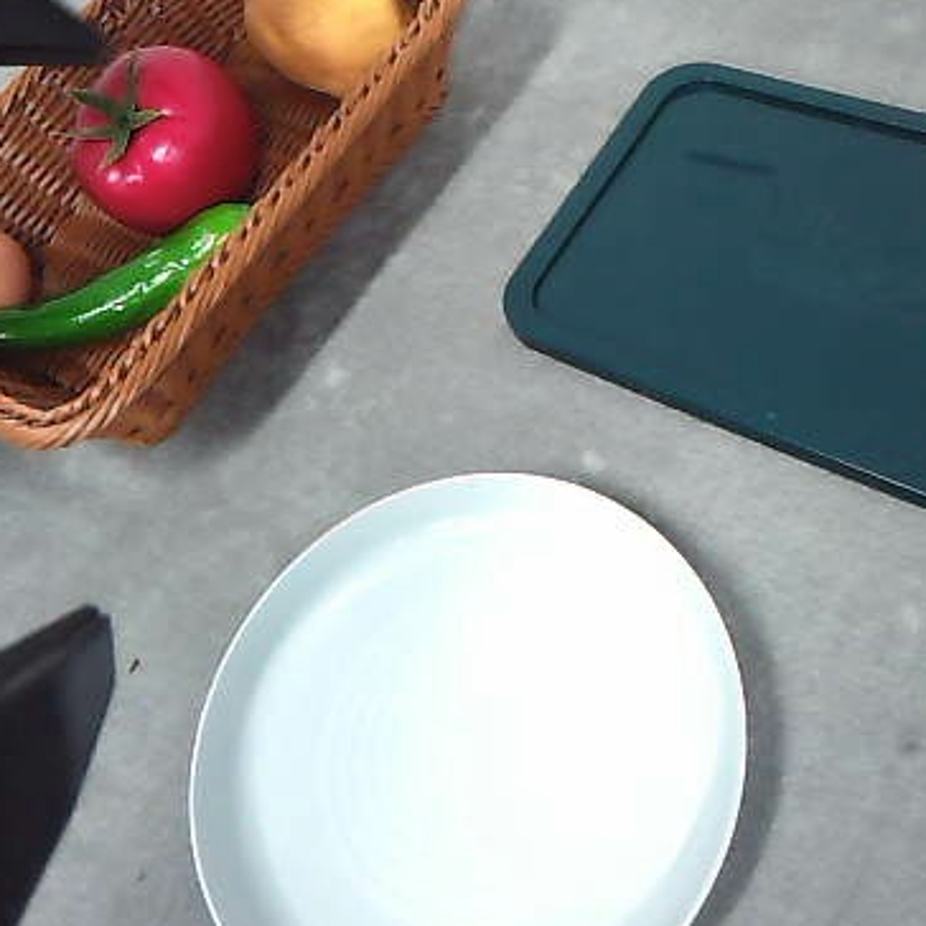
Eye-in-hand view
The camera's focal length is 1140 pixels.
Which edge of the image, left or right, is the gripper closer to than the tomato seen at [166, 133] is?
Right
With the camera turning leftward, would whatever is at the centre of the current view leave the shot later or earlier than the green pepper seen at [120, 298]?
Earlier
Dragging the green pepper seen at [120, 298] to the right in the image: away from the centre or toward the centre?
Toward the centre
